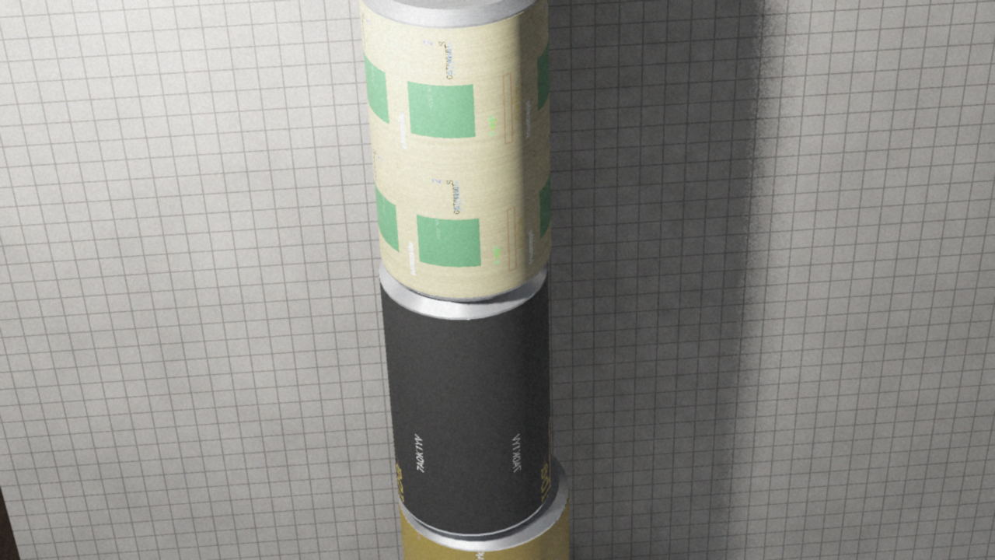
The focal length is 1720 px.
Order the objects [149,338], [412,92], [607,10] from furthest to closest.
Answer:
1. [149,338]
2. [607,10]
3. [412,92]

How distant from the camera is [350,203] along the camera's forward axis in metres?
0.736

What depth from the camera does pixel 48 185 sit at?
72.0 cm

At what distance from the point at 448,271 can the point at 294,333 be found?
16.1 cm

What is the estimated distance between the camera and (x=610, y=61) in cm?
70.5

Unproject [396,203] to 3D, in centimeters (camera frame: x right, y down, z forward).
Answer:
(-3.7, -2.8, 62.8)

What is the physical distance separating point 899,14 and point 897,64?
0.076ft

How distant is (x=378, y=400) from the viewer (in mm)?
802

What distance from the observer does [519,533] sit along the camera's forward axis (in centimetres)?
72.1

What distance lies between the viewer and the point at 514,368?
2.192 feet

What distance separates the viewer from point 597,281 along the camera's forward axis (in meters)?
0.771

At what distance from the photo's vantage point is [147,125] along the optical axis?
70.7 centimetres

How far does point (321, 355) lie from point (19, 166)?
0.522ft

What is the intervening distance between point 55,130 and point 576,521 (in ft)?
1.061

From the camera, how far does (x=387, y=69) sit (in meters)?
0.594

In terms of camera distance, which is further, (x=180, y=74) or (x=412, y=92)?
(x=180, y=74)

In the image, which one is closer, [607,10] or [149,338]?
[607,10]

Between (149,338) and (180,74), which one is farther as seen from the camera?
(149,338)

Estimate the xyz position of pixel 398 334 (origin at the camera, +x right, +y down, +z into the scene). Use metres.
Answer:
(-0.038, 0.021, 0.666)

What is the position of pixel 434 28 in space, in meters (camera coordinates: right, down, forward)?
(-0.021, -0.084, 0.575)

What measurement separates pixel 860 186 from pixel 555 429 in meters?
0.186

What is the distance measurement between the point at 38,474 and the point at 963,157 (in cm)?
44.8

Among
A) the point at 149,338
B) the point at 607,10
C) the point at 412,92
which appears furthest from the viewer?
the point at 149,338
